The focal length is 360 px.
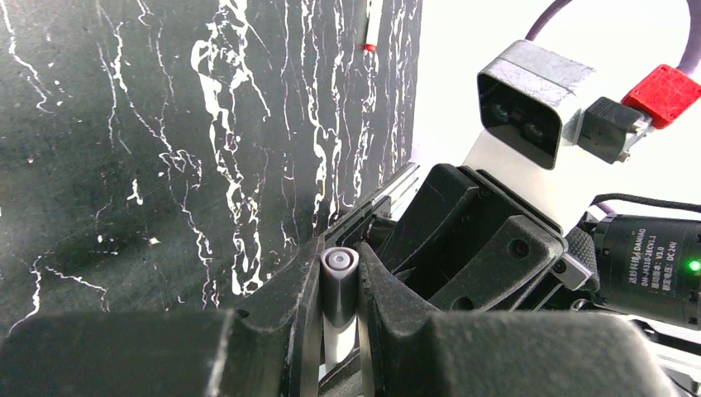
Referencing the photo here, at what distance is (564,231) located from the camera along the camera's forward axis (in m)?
0.154

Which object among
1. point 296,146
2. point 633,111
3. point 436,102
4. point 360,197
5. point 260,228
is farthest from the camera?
point 436,102

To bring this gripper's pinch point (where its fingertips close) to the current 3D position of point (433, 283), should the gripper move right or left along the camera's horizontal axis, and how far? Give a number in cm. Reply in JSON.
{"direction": "right", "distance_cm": 4.8}

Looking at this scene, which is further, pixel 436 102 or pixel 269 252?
pixel 436 102

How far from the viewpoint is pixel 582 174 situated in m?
0.149

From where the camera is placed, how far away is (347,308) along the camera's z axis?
122mm

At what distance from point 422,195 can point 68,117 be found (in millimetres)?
175

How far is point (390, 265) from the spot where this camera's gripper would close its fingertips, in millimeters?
35

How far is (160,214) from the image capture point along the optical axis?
8.92 inches

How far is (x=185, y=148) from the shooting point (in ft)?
0.771

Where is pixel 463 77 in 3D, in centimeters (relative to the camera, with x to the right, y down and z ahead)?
(23.1, -24.1, 68.9)

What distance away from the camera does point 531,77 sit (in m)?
0.133

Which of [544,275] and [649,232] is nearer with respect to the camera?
[544,275]

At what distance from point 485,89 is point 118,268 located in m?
0.218

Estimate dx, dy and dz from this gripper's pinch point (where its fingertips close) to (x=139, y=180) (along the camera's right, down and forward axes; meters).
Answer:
(-0.119, -0.031, 0.060)

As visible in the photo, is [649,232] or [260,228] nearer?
[649,232]

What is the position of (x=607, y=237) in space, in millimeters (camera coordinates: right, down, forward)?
(143, 19, 192)

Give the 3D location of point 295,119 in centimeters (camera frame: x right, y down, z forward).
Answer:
(-4.7, -7.9, 34.5)

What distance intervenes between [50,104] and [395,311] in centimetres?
18.3

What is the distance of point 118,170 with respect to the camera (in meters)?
0.197

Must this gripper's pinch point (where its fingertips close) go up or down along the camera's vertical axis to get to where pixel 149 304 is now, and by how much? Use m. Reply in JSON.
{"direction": "down", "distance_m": 0.048}

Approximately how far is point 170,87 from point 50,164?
0.079 m

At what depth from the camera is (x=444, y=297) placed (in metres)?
0.153

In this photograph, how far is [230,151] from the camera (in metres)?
0.273

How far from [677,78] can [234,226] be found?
10.79 inches

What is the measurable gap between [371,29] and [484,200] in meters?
0.363

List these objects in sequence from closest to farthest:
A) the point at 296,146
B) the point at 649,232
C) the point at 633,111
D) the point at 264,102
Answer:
the point at 633,111 < the point at 649,232 < the point at 264,102 < the point at 296,146
